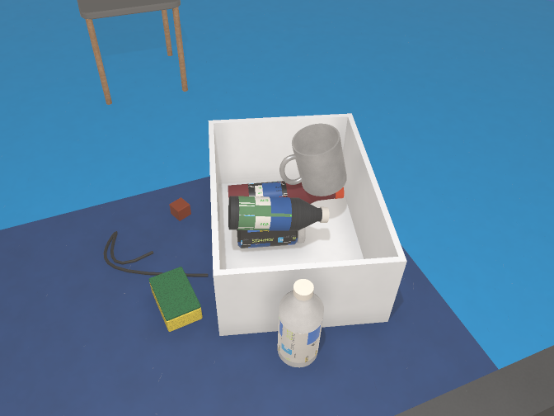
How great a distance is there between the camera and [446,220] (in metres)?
1.993

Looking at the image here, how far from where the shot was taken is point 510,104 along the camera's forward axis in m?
2.580

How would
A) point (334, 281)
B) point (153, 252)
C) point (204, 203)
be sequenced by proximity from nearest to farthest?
1. point (334, 281)
2. point (153, 252)
3. point (204, 203)

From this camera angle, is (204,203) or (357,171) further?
(204,203)

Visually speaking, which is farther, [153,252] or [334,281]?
[153,252]

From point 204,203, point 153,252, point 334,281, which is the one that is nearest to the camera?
point 334,281

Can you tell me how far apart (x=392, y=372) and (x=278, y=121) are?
0.531 m

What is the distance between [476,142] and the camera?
7.715ft

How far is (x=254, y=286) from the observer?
80.0 centimetres

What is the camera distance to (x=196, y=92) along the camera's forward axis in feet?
8.534

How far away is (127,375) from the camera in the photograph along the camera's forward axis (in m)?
0.833

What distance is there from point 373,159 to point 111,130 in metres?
1.200

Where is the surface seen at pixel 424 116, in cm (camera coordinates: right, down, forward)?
(71.6, -44.1, 248.8)

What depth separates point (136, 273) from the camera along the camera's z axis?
98.0 centimetres

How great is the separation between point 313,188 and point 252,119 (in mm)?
205

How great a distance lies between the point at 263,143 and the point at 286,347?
0.456m

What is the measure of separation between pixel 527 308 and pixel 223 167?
3.916ft

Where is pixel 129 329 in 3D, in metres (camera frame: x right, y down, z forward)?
(-0.257, 0.213, 0.894)

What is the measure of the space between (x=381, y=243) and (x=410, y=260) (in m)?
0.159

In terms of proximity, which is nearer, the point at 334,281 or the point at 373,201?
the point at 334,281

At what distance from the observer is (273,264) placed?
1.000 meters

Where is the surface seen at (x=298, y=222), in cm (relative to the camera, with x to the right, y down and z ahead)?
(4.0, 2.6, 93.7)

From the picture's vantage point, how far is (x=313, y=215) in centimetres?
95.1
